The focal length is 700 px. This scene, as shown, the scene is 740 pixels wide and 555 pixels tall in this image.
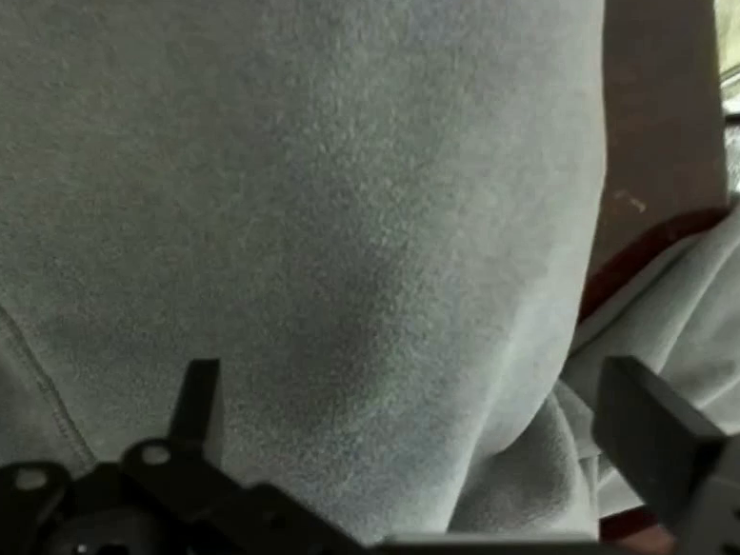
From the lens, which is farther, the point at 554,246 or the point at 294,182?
the point at 554,246

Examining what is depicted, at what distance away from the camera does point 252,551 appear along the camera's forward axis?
8.3cm

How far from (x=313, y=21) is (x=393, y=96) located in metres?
0.025

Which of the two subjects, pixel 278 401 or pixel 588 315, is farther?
pixel 588 315

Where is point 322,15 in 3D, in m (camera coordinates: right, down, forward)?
(-0.011, -0.059, 0.160)

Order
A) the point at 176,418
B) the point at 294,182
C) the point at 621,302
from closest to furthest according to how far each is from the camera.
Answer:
the point at 176,418 → the point at 294,182 → the point at 621,302

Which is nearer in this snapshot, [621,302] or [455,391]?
[455,391]

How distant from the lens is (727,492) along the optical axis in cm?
10.2

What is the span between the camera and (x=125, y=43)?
17.8 centimetres

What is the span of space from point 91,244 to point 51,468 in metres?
0.096

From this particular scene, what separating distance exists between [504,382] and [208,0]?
0.423 feet

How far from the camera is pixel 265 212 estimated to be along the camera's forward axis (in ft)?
0.553

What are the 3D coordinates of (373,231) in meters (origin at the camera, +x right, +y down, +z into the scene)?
(0.001, -0.011, 0.163)

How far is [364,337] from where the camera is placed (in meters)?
0.164

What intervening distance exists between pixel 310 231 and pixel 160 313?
0.163ft

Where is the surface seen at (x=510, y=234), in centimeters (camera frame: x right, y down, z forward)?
(3.4, -1.1, 17.9)

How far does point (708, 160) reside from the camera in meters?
0.313

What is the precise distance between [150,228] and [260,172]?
3.6cm

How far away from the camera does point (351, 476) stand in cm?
17.0

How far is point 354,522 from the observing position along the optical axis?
174 mm

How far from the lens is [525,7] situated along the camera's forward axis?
0.549 ft

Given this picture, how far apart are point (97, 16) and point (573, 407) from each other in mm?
272

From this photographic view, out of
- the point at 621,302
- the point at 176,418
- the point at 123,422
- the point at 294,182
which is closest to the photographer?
the point at 176,418
